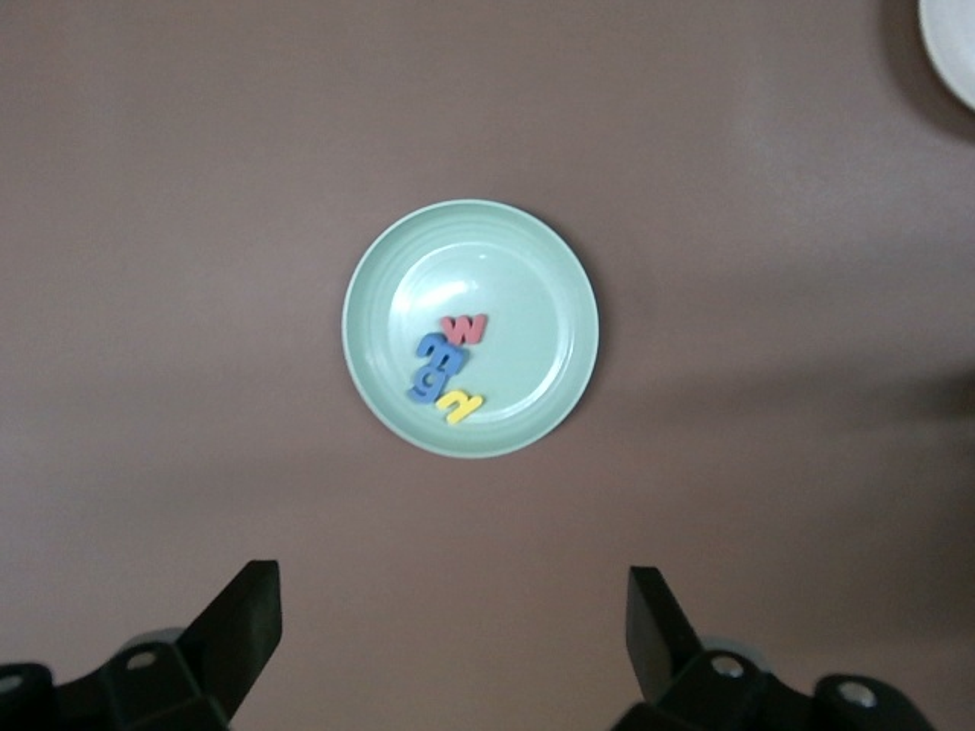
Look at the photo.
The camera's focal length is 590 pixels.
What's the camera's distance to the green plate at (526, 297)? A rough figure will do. That's 47 cm.
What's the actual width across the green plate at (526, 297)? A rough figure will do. It's about 20 cm across.
